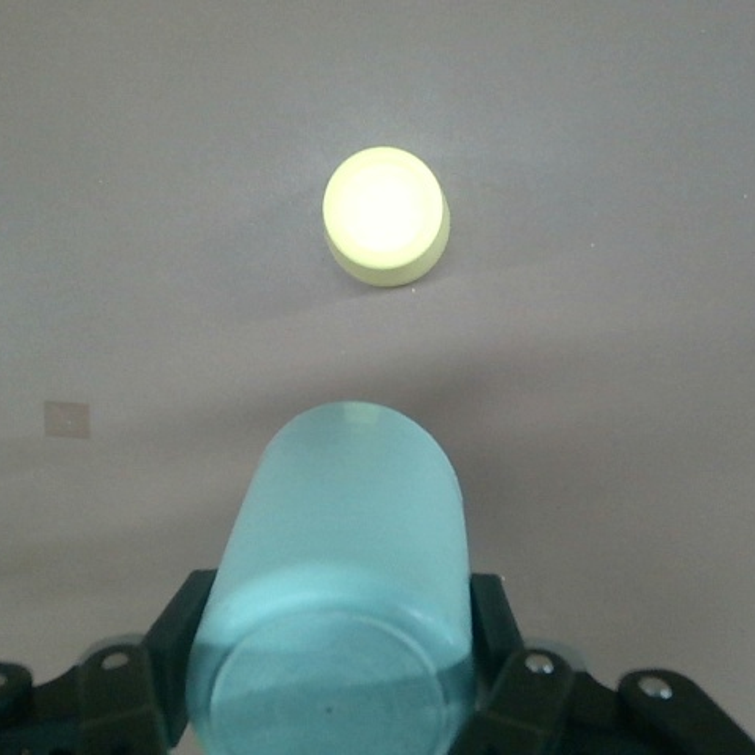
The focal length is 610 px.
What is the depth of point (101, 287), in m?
0.377
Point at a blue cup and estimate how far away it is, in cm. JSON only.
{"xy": [334, 640], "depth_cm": 11.2}
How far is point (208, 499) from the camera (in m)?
0.399
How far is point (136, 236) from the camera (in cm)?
37.2
